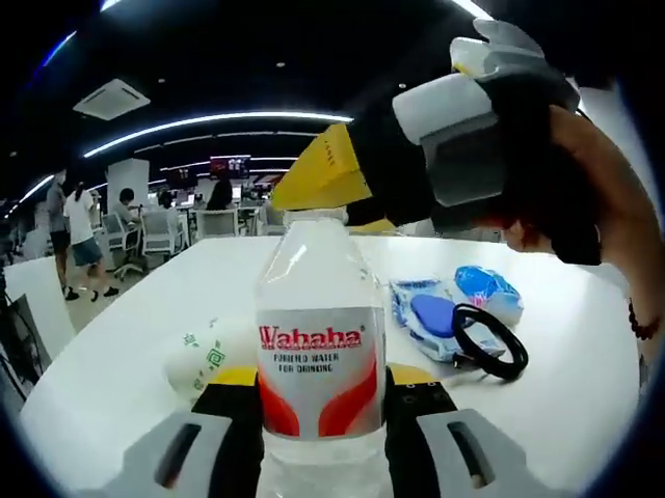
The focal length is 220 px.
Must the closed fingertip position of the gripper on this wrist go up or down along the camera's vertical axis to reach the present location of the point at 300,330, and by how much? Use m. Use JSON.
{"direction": "up", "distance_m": 0.027}

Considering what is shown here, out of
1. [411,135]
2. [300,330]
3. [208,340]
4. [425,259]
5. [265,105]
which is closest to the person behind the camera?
[411,135]

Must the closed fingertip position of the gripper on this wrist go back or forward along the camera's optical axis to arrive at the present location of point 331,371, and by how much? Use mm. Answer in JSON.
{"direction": "back", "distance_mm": 54}

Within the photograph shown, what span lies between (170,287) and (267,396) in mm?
401

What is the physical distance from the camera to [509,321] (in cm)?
26.5

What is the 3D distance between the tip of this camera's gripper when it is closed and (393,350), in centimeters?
13.7

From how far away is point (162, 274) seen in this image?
41.7 centimetres

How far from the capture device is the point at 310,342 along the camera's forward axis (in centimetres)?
7.3

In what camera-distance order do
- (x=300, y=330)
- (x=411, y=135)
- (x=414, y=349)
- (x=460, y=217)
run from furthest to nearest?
1. (x=414, y=349)
2. (x=460, y=217)
3. (x=300, y=330)
4. (x=411, y=135)

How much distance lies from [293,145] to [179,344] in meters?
5.64

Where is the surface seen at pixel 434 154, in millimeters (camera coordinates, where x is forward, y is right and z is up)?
(54, 31, 33)

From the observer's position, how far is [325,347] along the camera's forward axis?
2.88 inches

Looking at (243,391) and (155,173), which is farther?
(155,173)

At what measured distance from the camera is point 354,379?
0.07 metres

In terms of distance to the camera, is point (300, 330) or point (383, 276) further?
point (383, 276)

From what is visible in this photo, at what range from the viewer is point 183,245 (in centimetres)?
254.6

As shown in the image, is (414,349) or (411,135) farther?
(414,349)

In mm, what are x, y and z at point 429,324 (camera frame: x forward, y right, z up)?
(252, 127, -77)

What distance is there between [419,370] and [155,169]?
19.906 ft

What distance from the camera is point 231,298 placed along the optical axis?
0.34 metres

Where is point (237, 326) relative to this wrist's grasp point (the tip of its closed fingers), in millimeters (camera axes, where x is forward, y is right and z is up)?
(32, -70, 1)

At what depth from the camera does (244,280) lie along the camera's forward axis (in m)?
0.41

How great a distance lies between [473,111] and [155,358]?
0.31 meters

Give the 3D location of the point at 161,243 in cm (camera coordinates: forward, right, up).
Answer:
(239.1, -233.5, 28.0)

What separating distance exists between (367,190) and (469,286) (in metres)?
0.34

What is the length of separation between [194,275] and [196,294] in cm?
11.5

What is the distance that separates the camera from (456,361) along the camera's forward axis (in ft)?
0.60
